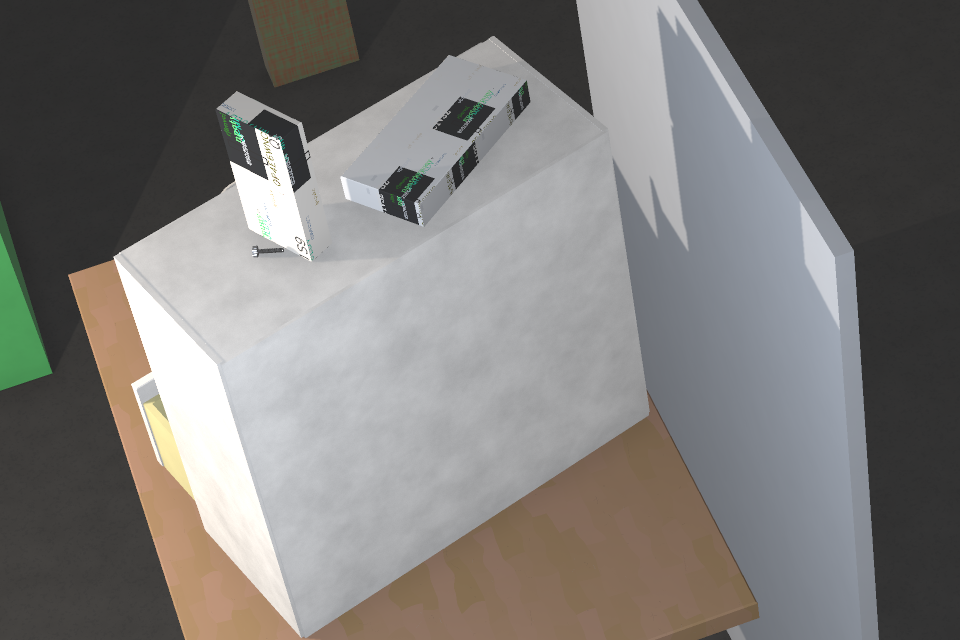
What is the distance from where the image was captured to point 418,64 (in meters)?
4.927

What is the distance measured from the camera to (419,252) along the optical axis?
286.8 centimetres

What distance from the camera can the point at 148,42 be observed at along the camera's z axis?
5.074 meters

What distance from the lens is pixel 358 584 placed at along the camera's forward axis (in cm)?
311.2

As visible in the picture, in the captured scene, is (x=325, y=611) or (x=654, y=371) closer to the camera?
(x=325, y=611)

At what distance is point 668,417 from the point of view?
388.0 cm

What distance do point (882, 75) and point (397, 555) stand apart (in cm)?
191.2

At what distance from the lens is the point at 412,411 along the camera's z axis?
3002mm

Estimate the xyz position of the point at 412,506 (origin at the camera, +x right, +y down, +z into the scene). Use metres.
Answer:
(-0.075, 0.206, 3.092)

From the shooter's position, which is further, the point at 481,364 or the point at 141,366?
the point at 141,366

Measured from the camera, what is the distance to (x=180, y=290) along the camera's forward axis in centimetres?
286.7

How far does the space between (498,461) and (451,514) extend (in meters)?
0.080

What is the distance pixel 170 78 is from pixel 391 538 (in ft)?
6.762

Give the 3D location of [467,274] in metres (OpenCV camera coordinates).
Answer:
(-0.013, -0.048, 2.932)

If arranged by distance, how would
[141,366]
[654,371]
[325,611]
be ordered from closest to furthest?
[325,611]
[141,366]
[654,371]

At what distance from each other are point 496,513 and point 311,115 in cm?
180.5

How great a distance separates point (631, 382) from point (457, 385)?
0.270 metres

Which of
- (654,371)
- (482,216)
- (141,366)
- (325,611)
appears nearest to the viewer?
(482,216)

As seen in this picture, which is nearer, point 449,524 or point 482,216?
point 482,216

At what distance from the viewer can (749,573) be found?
3674 mm

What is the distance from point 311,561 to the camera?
3040mm

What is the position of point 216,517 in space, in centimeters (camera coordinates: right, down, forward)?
(-29.7, 22.2, 315.2)

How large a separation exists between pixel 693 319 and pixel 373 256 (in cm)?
72.7
